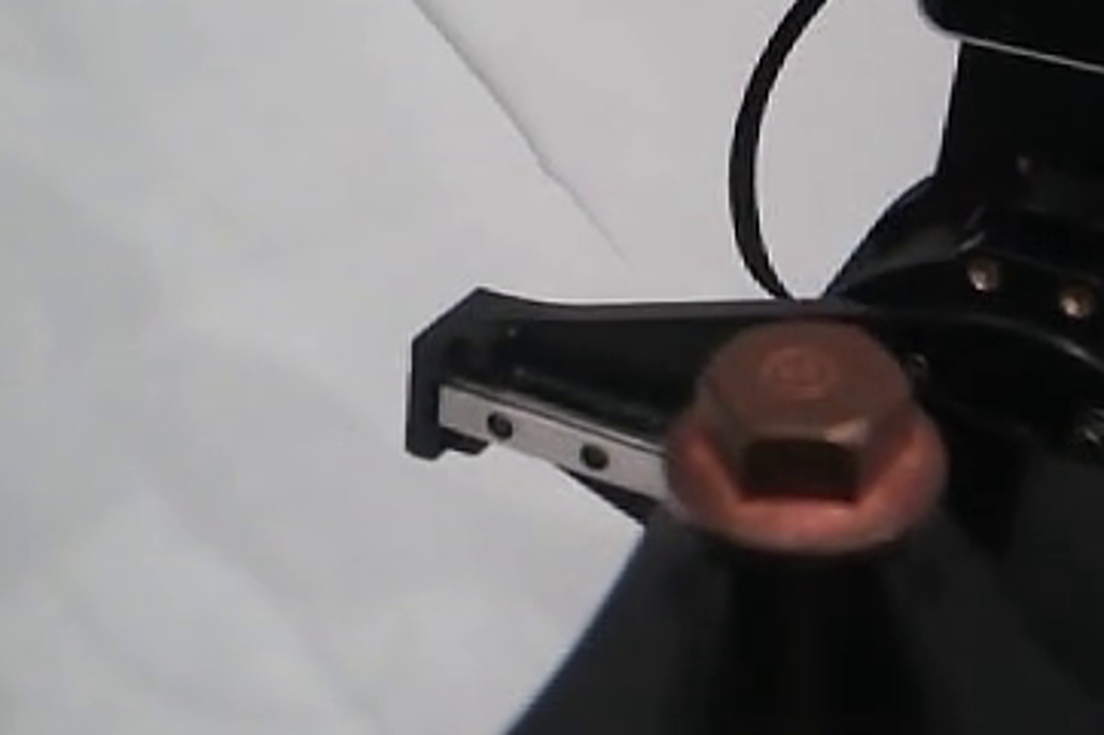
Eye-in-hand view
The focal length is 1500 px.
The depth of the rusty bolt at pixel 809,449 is 9.5 cm.
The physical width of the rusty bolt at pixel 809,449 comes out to 1.8 cm.
